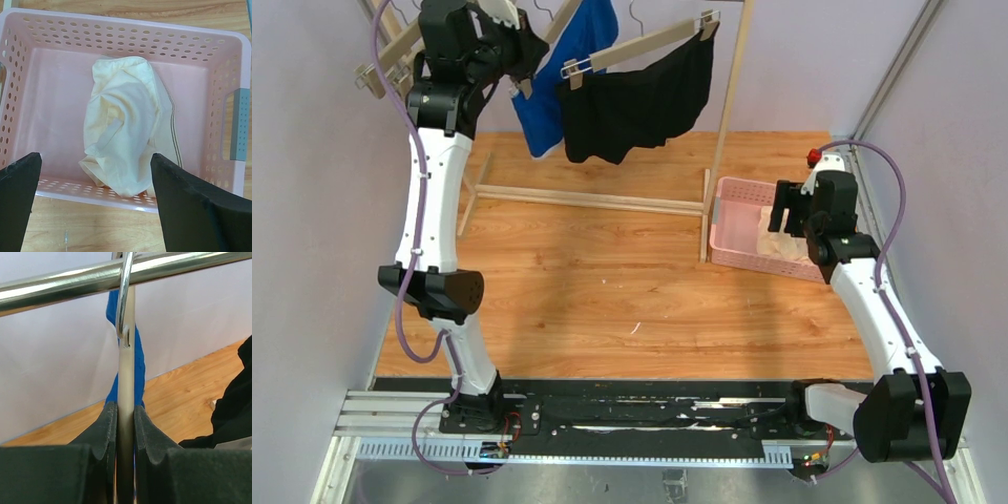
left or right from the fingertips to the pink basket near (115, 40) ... Right.
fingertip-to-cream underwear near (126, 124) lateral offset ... Right by 29 millimeters.
